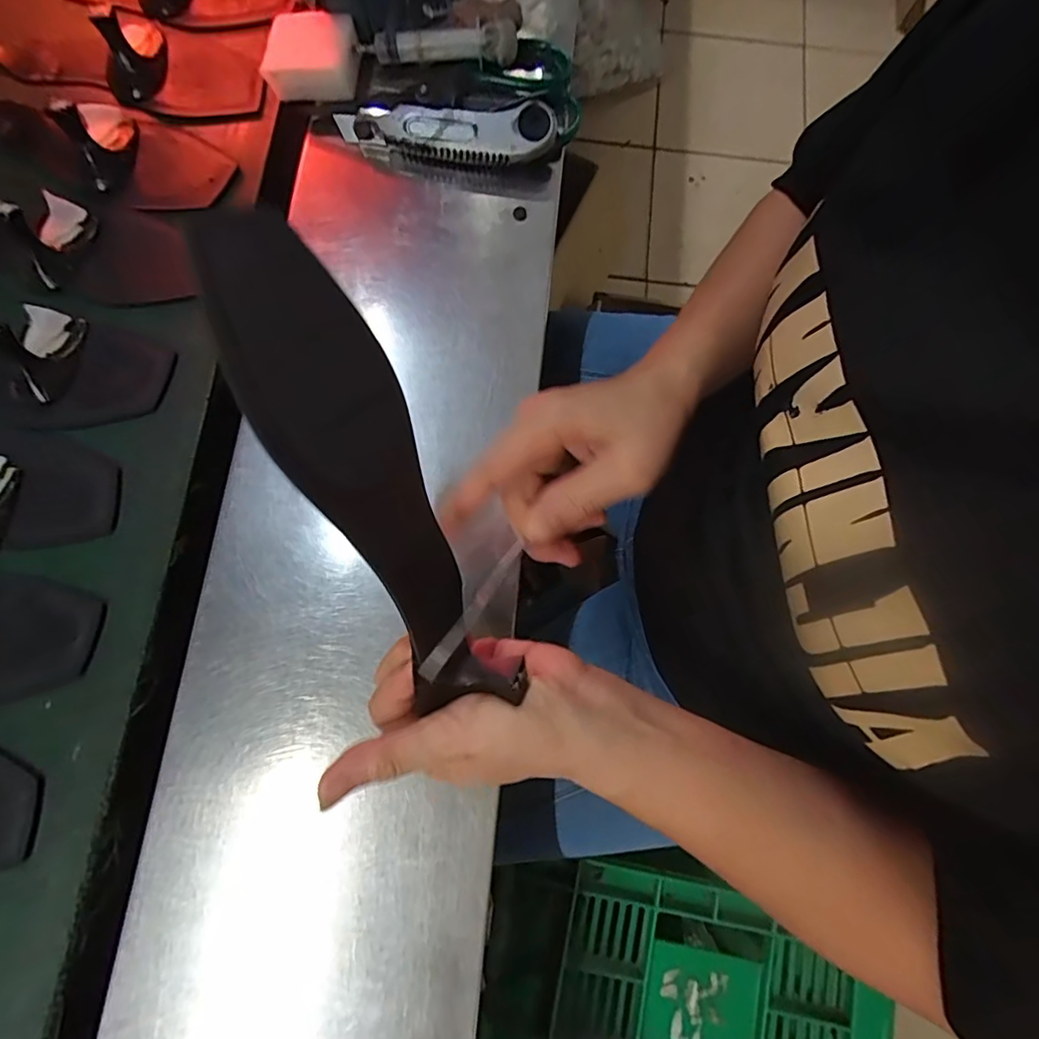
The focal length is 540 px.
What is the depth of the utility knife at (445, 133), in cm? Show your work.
Edges: (341, 137), (559, 129)
Real size parallel to the image plane ≈ 16.1 cm
Size in the image = √((559 − 341)² + (137 − 129)²) = 218 px
Distance from the camera = focal length × real size / size in the image = 540 × 16.1 / 218 = 39.9 cm
